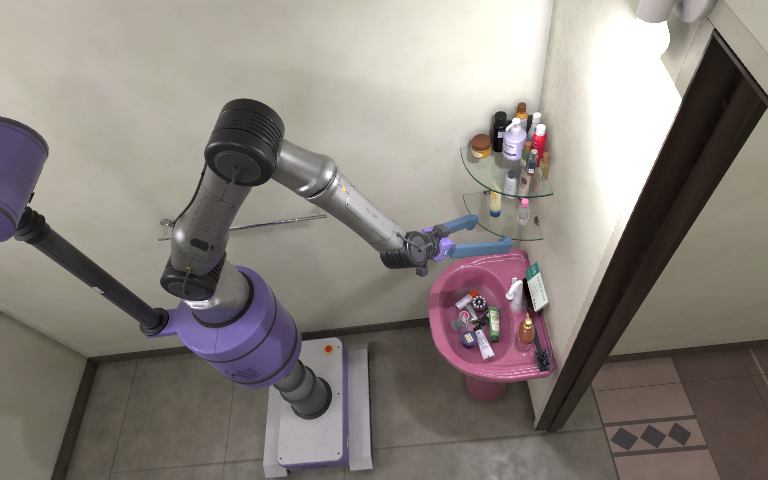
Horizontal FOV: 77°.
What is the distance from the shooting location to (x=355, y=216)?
96.7 centimetres

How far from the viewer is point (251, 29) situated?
114.0 centimetres

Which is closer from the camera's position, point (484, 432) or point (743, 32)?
point (743, 32)

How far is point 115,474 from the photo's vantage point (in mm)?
2405

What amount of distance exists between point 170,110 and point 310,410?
1.39 metres

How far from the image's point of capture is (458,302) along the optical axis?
1.85m

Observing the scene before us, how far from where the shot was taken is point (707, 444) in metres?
2.08

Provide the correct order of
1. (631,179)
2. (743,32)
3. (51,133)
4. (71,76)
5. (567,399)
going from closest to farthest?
(743,32) → (631,179) → (71,76) → (51,133) → (567,399)

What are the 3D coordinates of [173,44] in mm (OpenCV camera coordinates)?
(-508, -472, 1161)

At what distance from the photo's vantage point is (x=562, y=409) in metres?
1.86

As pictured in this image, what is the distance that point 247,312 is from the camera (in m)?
1.41

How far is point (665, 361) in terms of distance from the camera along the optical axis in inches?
90.26

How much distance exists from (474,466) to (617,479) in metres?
0.60

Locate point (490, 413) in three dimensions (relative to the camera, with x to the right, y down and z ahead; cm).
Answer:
(50.6, 82.5, 228.7)

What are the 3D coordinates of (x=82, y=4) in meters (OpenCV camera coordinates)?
(-0.671, -0.524, 1.070)

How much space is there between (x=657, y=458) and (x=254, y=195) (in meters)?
2.01

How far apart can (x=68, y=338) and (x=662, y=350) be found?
2.94 metres

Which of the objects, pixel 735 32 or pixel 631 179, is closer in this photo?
pixel 735 32

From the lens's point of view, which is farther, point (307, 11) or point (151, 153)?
point (151, 153)

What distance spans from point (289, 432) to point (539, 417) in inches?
43.16

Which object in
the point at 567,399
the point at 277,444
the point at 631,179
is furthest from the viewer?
the point at 277,444

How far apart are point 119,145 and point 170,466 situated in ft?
5.66

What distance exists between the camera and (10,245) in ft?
5.89
